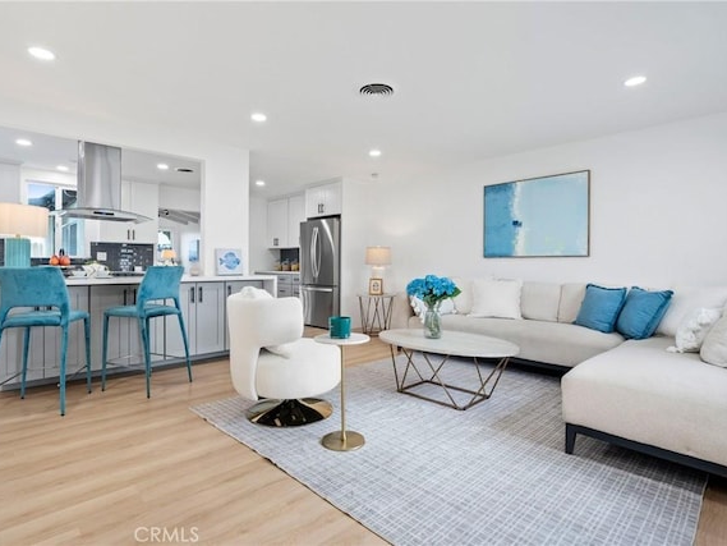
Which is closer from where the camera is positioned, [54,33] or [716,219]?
[54,33]

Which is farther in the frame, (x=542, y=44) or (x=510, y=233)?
(x=510, y=233)

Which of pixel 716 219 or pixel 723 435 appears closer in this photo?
pixel 723 435

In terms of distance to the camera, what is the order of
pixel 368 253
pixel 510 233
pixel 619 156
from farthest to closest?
pixel 368 253, pixel 510 233, pixel 619 156

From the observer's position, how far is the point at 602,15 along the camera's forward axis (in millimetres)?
2072

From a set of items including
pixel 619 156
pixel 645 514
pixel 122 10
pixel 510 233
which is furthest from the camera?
pixel 510 233

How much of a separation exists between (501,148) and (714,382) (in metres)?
3.25

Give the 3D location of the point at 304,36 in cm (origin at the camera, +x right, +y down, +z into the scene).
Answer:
(-34, -136, 228)

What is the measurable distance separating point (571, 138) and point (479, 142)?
0.92m

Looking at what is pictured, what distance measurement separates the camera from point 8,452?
2139 millimetres

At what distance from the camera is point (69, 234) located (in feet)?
19.8

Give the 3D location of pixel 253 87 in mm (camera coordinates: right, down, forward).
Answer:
(-821, -1385, 2953)

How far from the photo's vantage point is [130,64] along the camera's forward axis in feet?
8.50

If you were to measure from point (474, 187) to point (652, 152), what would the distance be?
187cm

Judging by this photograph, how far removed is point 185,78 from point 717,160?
436 cm

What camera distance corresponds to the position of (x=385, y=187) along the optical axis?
6.27 m

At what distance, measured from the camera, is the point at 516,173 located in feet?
15.4

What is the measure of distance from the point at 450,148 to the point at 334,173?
1897mm

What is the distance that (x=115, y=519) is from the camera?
159 cm

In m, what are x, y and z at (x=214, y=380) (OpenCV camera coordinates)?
(-1.33, 0.95, 3.52)

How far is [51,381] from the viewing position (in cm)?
332

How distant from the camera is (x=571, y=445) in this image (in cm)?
218

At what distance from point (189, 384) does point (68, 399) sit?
844 millimetres
